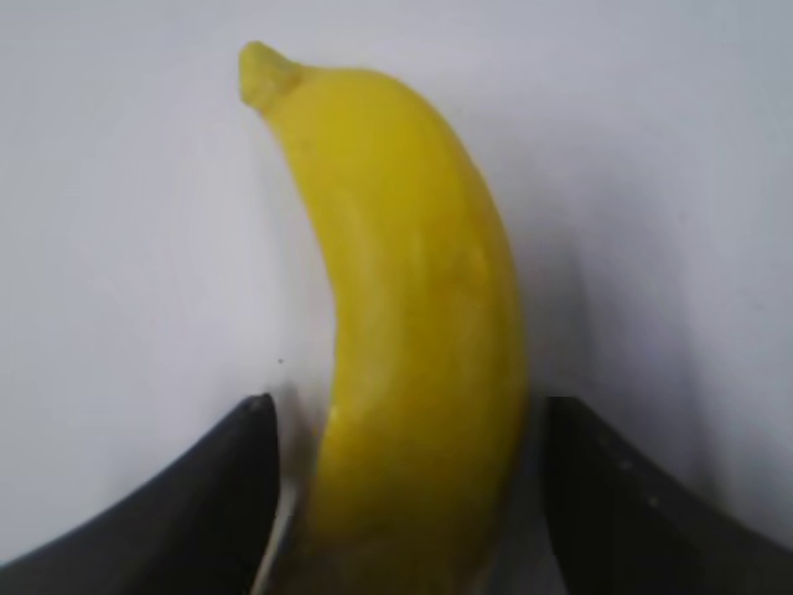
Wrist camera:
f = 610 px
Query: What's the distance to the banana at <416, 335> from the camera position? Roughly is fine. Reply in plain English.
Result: Seen from the camera, the banana at <416, 335> lies at a depth of 90 millimeters.
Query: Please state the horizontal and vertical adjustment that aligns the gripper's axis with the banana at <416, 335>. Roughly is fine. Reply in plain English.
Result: The horizontal and vertical correction to target the banana at <416, 335> is 0 millimeters right and 33 millimeters up.
